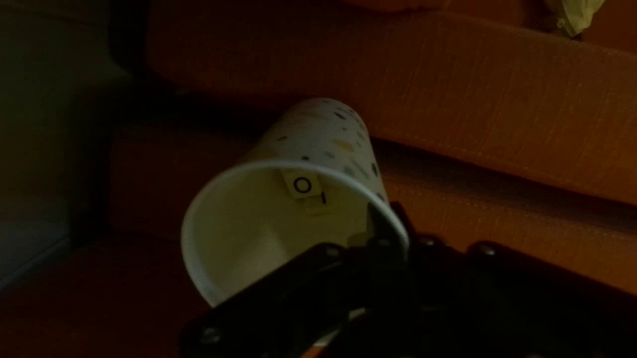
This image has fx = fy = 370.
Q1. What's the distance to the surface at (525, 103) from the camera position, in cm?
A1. 21.1 cm

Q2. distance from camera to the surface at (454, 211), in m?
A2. 0.236 m

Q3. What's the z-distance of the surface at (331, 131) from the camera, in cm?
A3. 16.1 cm

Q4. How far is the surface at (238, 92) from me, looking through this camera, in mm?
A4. 240 mm

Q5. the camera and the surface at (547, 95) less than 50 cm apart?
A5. yes

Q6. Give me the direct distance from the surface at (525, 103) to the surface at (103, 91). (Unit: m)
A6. 0.300 m

